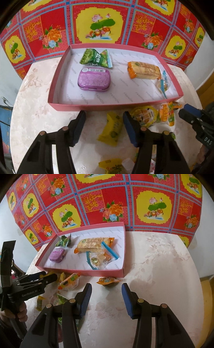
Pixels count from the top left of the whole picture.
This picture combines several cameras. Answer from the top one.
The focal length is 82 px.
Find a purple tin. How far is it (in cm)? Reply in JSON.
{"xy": [94, 79], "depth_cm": 14.2}
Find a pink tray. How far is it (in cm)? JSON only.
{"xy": [93, 106], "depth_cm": 10.5}
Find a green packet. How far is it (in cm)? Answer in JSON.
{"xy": [95, 58], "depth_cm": 16.1}
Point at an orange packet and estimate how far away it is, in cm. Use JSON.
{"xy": [168, 113], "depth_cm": 9.5}
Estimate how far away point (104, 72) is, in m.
0.152
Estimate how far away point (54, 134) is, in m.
0.065
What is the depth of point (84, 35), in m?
0.170
